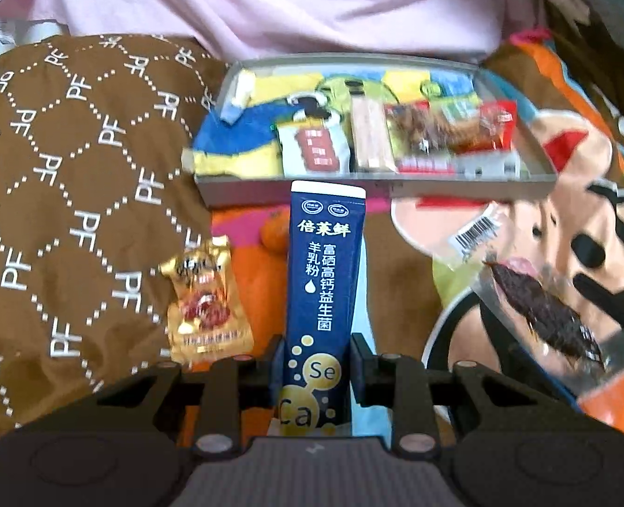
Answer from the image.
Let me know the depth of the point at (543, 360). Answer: 0.218 m
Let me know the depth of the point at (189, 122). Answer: 0.334 m
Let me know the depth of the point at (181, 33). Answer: 0.388 m
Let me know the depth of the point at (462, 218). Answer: 0.306 m
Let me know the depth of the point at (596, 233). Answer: 0.249 m
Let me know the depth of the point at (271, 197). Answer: 0.303 m
